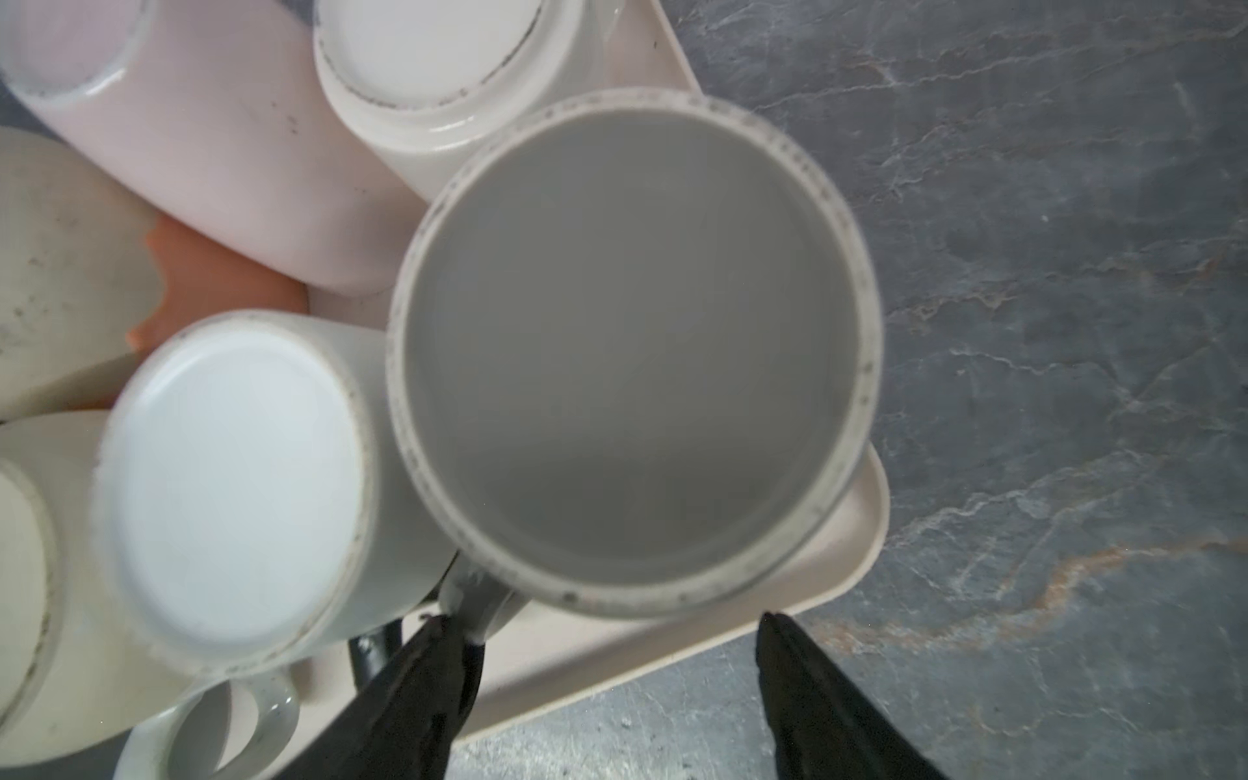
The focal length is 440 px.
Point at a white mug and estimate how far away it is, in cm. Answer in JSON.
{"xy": [229, 486], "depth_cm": 8.6}
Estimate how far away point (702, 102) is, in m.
0.07
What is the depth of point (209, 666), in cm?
8.4
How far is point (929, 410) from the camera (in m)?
0.16
